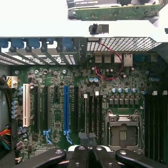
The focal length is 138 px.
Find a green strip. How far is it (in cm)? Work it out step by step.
Pixel: (119, 12)
Endpoints: (76, 15), (158, 11)
Size in the image = sqrt((158 - 76)^2 + (15 - 11)^2) = 82 px
Real size: about 14.6 cm
Depth = focal length * real size / size in the image = 138 * 14.6 / 82 = 24.6 cm
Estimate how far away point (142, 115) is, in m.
0.285
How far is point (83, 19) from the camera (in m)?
0.258
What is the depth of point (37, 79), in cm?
28.9
